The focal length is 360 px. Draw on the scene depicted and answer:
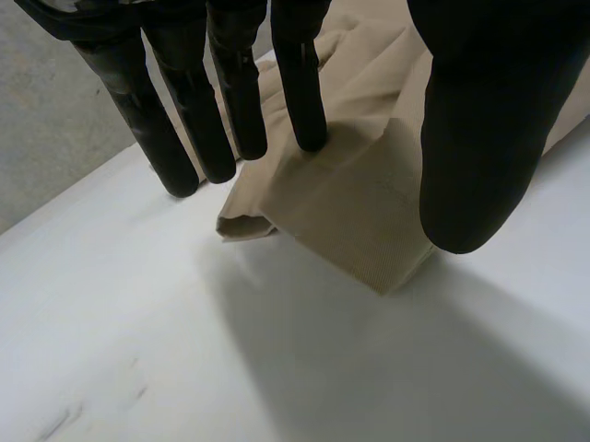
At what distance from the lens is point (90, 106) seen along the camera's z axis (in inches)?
24.45

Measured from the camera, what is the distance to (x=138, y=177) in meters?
0.547

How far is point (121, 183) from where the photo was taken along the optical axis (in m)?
0.556

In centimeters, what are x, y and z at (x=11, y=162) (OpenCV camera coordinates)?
(-47.8, -10.4, 60.2)

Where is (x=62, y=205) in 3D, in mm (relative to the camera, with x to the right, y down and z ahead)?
(-390, -31, 599)

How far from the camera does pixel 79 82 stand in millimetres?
602

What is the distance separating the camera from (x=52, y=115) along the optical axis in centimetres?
60.2

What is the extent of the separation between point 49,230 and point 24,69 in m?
0.260

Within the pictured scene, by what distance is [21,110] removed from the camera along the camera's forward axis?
58.3 cm

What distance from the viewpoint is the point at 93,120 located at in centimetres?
63.0

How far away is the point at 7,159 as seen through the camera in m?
0.598

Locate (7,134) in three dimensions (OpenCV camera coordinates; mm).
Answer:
(-471, -146, 587)

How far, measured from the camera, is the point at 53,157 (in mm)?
624
